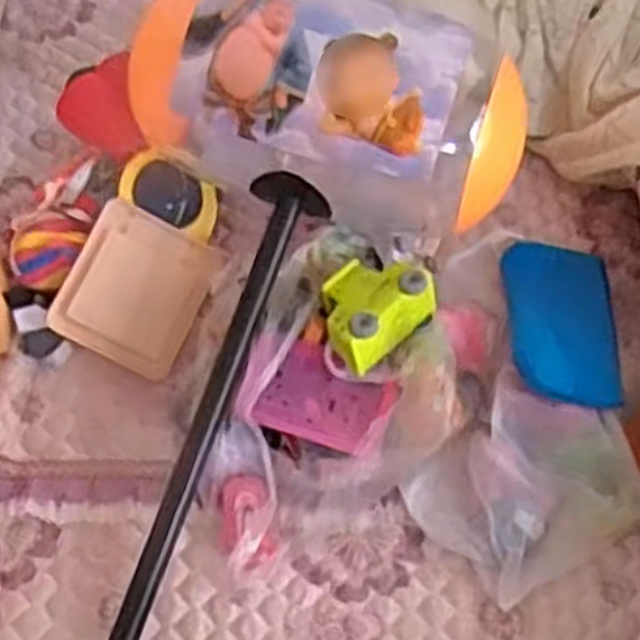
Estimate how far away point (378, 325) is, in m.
0.84
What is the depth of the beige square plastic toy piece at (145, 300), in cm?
94.6
